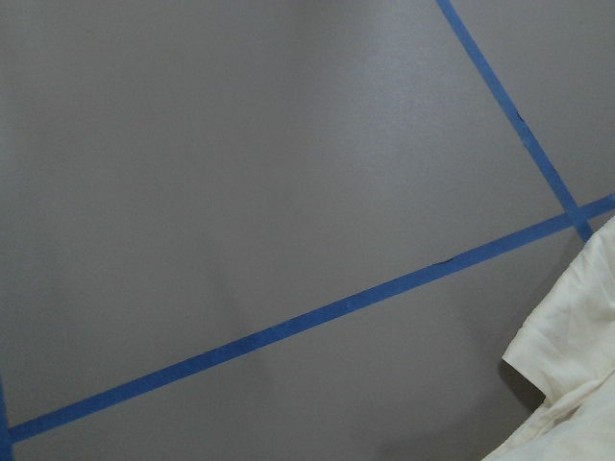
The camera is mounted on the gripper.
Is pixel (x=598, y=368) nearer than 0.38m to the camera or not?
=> Yes
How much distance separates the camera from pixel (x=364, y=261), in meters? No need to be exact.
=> Pixel (x=364, y=261) has a depth from the camera of 0.30m.
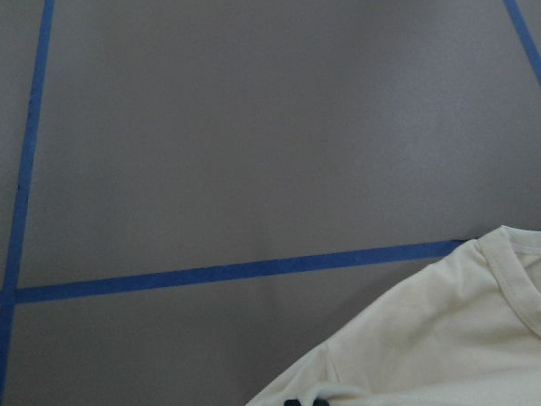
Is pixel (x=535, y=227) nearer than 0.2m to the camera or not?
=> No
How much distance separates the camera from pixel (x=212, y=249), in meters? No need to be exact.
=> Pixel (x=212, y=249) has a depth from the camera of 0.28m.
